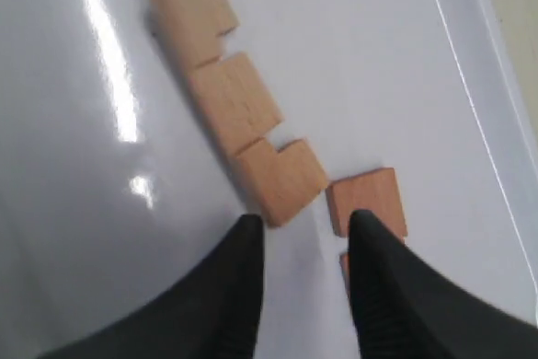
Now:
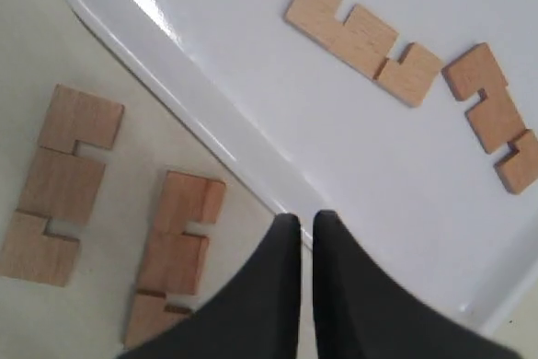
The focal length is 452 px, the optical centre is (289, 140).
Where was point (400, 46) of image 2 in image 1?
[282, 135]
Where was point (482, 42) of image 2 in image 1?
[388, 167]
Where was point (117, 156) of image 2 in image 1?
out of view
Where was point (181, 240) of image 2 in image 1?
out of view
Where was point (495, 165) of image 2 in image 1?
hidden
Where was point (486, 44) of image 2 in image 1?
[392, 171]
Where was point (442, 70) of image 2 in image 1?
[327, 187]
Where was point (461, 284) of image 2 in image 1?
out of view
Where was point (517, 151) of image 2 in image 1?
hidden
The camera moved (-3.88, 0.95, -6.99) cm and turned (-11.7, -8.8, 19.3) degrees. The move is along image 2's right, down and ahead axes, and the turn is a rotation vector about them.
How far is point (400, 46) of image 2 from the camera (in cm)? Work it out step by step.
In image 1: (282, 135)
Lens distortion: small
Corrected for the turn = (282, 135) rotated by (11.7, 8.8, -19.3) degrees = (334, 33)
Shift in x = 334 − 400 = -66 px
Pixels from centre = 334 − 289 = 45 px
Depth = (focal length × move right − pixels from centre × move ahead) / shift = (452 × (-3.88) − 45 × (-6.99)) / (-66) = (-1753.76 − (-314.55)) / (-66) = -1439.21 / (-66) = 21.8 cm
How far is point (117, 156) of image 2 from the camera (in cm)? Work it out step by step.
In image 1: out of view, so can't triangulate
Depth ≈ 18.6 cm
